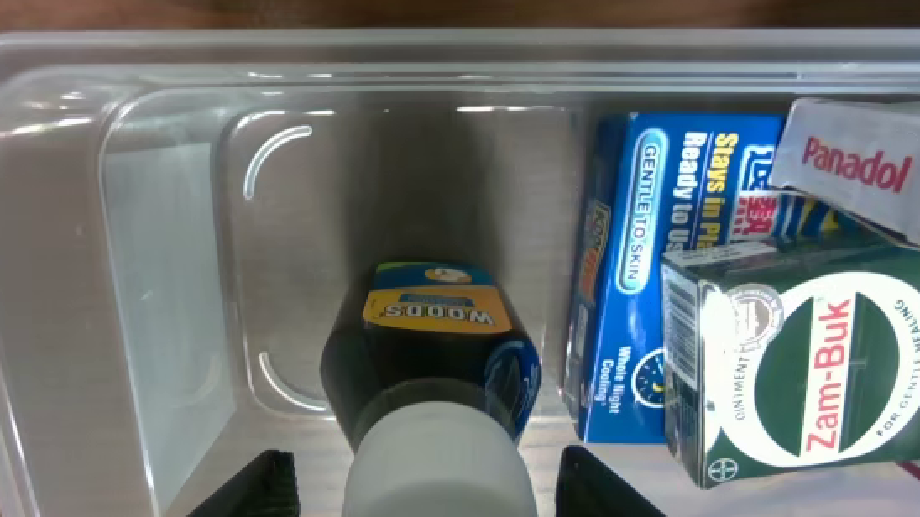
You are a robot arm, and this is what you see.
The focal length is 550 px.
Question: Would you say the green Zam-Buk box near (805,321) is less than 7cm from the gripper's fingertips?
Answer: no

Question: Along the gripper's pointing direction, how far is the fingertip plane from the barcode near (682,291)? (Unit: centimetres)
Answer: 5.6cm

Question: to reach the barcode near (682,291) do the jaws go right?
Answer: yes

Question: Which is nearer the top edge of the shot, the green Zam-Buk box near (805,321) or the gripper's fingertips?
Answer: the green Zam-Buk box near (805,321)

